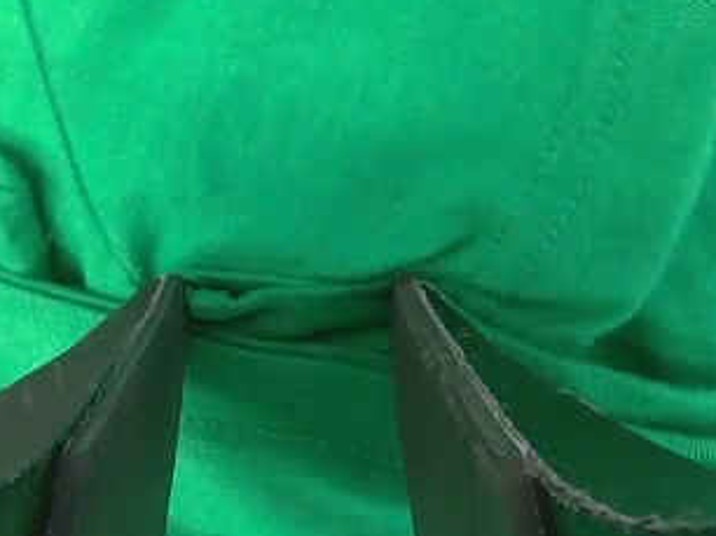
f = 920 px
I want to know how far the spot at <387, 532> is from the camera.
A: 64.2 centimetres B: 15.5 centimetres C: 31.6 centimetres
B: 15.5 centimetres

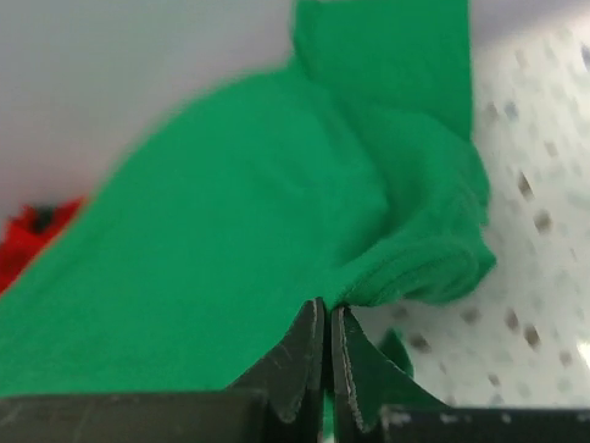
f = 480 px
I want to know how far the spot at <94, 82> is from the camera.
A: 40.2 centimetres B: 59.7 centimetres
B: 59.7 centimetres

